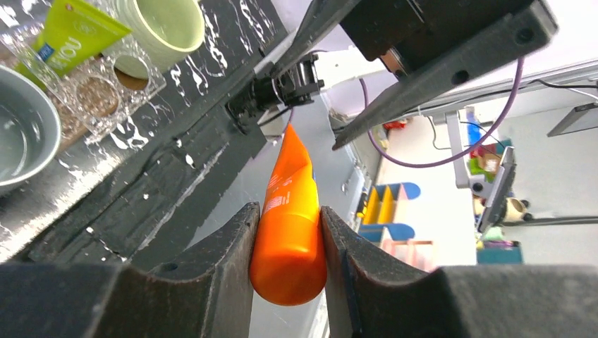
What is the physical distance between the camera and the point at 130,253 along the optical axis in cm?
38.1

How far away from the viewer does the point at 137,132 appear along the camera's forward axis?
40.7cm

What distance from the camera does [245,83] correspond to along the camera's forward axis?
0.610m

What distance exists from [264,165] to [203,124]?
159 mm

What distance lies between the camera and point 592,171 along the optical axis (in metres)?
2.608

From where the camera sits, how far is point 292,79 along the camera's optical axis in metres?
0.536

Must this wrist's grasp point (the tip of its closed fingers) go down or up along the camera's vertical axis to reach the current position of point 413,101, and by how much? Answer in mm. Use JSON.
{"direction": "up", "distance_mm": 59}

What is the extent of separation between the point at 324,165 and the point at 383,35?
645 mm

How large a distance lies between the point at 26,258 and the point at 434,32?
405mm

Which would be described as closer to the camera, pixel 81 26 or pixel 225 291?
pixel 225 291

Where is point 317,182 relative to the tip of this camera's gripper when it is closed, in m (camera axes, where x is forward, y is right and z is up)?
(0.645, 0.065, -0.009)

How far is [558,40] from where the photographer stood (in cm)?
62.1

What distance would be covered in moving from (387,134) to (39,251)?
381.0 cm

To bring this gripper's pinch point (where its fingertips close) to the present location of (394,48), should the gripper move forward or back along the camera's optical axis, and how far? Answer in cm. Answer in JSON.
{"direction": "forward", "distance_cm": 5.7}

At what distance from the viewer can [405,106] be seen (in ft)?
0.586

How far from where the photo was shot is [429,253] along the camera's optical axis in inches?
90.58

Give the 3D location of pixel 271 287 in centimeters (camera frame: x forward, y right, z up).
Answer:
(11.1, -0.8, -4.2)

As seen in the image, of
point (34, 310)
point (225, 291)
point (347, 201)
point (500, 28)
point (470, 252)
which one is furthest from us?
point (470, 252)

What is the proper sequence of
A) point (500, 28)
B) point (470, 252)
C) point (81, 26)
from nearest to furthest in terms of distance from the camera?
1. point (500, 28)
2. point (81, 26)
3. point (470, 252)

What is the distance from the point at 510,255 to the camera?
2327mm

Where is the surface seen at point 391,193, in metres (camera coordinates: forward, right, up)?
(2.967, 0.950, -0.208)

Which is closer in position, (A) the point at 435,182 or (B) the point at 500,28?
(B) the point at 500,28

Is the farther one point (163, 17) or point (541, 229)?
point (541, 229)

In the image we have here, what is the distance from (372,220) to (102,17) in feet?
9.095

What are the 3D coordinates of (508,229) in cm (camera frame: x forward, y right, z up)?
(265.4, 189.7, -50.5)

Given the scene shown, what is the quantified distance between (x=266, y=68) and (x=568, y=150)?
3.405 metres

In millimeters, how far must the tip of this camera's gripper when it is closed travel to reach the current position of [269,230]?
33
